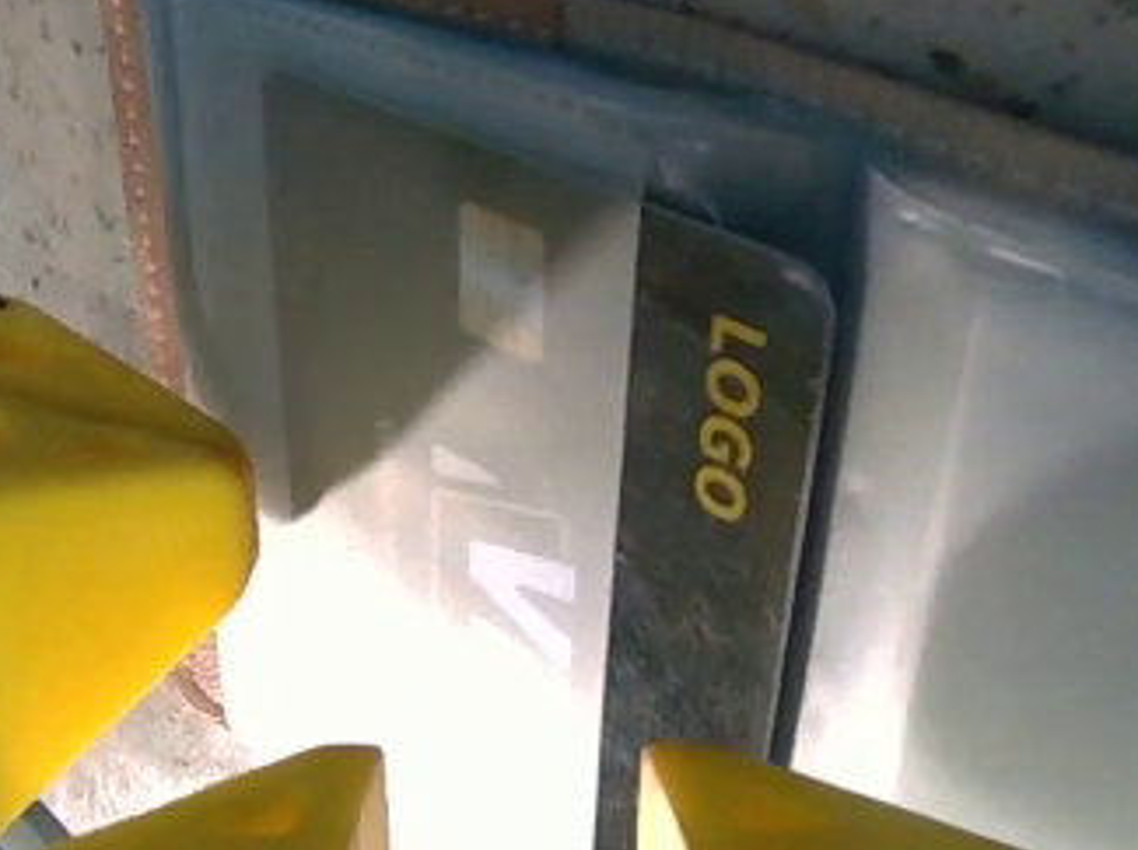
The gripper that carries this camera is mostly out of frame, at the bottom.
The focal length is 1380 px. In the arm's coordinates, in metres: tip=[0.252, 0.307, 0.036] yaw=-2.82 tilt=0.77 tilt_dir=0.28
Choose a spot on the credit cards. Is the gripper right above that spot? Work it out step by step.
Credit cards: pixel (716, 501)
Going straight down, the gripper lands at: (669, 689)
Offset right in the image ~ 0.004 m
Offset up in the image ~ 0.019 m
Image right, in the arm's axes = (cos(yaw), sin(yaw)) = (cos(-2.82), sin(-2.82)) = (-0.949, -0.316)
Image up, in the arm's axes = (-sin(yaw), cos(yaw)) = (0.316, -0.949)
Move = offset right * image right + offset up * image up = 0.004 * (-0.949, -0.316) + 0.019 * (0.316, -0.949) = (0.002, -0.019) m
Goal = tip + move = (0.252, 0.307) + (0.002, -0.019) = (0.254, 0.288) m
Length of the move = sqrt(0.002**2 + (-0.019)**2) = 0.019 m
Lined up (within 0.02 m)? 0.019 < 0.02, so yes
